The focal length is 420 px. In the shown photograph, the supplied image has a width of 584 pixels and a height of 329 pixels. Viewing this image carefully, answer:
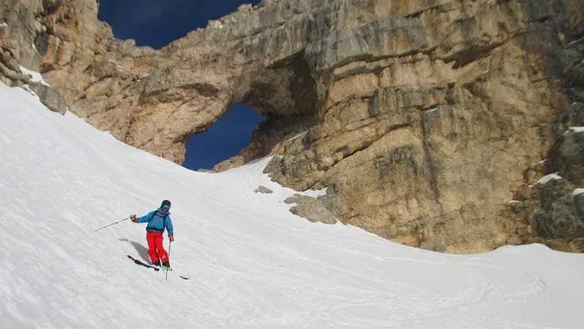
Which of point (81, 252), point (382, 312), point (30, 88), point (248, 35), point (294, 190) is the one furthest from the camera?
point (248, 35)

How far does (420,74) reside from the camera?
32844mm

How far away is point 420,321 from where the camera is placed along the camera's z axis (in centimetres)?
1244

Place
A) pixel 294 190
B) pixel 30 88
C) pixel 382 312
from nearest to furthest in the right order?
pixel 382 312 < pixel 30 88 < pixel 294 190

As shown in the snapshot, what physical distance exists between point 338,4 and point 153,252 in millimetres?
32183

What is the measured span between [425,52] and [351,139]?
30.6 feet

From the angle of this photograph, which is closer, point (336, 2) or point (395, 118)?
point (395, 118)

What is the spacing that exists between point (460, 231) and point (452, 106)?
939 centimetres

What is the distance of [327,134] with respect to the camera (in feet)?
110

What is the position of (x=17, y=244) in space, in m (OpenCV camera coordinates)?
(-4.76, 1.39, 7.34)

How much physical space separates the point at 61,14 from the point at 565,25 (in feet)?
134

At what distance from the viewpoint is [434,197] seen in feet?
91.2

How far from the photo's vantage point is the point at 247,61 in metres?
39.8

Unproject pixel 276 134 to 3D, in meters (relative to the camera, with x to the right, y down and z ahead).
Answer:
(-1.57, -3.00, 42.47)

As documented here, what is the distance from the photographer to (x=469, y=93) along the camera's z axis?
101 feet

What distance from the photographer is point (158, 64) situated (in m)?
43.1

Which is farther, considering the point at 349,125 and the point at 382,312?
the point at 349,125

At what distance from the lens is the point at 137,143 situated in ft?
132

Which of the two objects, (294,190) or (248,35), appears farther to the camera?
(248,35)

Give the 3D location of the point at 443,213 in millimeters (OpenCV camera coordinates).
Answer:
(9755, 3150, 27219)

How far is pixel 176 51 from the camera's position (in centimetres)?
4303

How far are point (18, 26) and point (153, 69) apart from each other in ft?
45.2

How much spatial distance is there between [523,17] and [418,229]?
17784 mm
